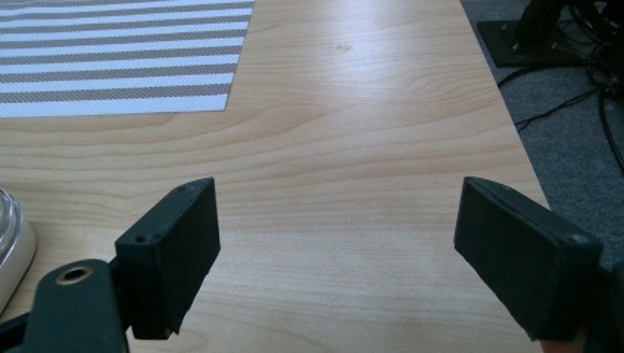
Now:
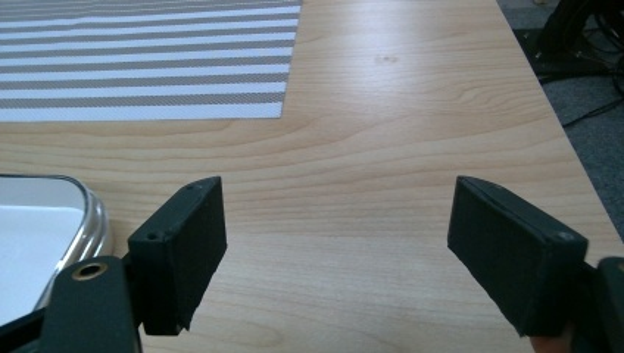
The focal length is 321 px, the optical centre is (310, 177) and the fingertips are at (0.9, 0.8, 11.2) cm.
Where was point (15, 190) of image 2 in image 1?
out of view
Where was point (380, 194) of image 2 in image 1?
[321, 187]
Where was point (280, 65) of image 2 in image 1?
[229, 56]
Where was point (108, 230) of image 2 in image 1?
[23, 232]
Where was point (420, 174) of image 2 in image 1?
[363, 165]
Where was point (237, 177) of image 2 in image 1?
[175, 172]
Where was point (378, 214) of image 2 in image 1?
[318, 207]
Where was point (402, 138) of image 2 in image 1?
[348, 129]
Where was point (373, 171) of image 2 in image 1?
[315, 163]
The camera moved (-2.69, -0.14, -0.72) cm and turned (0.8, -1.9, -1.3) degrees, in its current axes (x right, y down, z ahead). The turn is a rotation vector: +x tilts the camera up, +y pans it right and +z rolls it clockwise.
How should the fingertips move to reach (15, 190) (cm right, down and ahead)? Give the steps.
Match in image 1: out of view, so can't triangulate
Depth by eye ≈ 17.2 cm
Right of the camera ≈ -16.0 cm
Down from the camera ≈ 0.7 cm
Offset = (right, down, depth) - fingertips = (-16.0, 0.7, 17.2) - (0.9, 0.8, 11.2) = (-16.9, -0.1, 6.0) cm
Between the fingers? no
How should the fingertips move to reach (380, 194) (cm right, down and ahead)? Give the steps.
Match in image 1: (321, 187)
Lens distortion: small
Corrected for the turn = (321, 187) rotated by (-0.8, 1.9, 1.3) degrees = (331, 192)
Parallax in x = 331 - 380 = -49 px
Pixels from centre = 331 - 310 = 21 px
Depth = (focal length · move right - pixels from centre · move ahead) / parallax = (321 · (-2.69) - 21 · (-0.72)) / (-49) = (-863.49 - (-15.12)) / (-49) = -848.37 / (-49) = 17.3 cm
Right of the camera = (x - centre x) · depth / focal length = (380 - 310) · 17.3 / 321 = 3.8 cm
Down from the camera = (y - centre y) · depth / focal length = (194 - 177) · 17.3 / 321 = 0.9 cm
Offset = (right, down, depth) - fingertips = (3.8, 0.9, 17.3) - (0.9, 0.8, 11.2) = (2.9, 0.1, 6.1) cm
Between the fingers? no
